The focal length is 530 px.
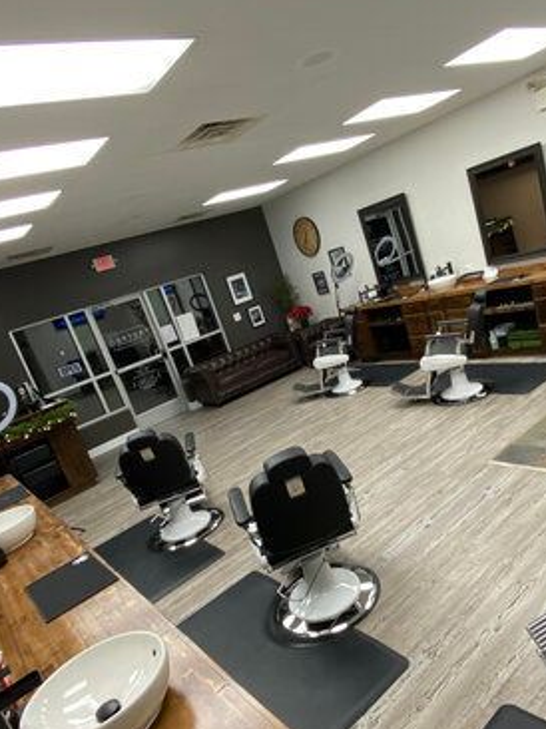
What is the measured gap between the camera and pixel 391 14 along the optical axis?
279 cm

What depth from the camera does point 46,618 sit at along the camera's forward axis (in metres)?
2.26

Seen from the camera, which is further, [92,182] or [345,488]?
[92,182]

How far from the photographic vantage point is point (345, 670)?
2495 mm

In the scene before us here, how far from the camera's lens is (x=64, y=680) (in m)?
1.66

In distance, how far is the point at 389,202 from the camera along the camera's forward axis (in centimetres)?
755

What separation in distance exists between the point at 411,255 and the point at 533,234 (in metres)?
1.85

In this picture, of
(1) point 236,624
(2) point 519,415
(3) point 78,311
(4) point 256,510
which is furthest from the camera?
(3) point 78,311

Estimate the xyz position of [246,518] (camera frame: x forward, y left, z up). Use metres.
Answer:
(2.89, 0.13, -0.86)

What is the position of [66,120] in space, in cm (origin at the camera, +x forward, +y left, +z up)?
(302, 108, 130)

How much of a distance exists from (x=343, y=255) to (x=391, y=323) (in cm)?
167

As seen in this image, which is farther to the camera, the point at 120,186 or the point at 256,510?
the point at 120,186

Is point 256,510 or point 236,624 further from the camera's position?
point 236,624

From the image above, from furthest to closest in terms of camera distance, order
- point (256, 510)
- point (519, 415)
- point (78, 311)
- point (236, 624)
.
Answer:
point (78, 311), point (519, 415), point (236, 624), point (256, 510)

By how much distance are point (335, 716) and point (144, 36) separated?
3.04m

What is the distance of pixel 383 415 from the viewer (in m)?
5.70

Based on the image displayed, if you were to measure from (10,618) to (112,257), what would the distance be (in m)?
6.98

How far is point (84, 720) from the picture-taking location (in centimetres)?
156

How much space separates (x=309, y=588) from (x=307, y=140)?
14.0 ft

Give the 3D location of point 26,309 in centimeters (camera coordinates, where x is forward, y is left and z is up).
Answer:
(804, 347, 76)

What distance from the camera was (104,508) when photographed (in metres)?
5.91

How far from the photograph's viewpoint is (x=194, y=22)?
2294 millimetres

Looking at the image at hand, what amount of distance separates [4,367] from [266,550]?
6.33 meters
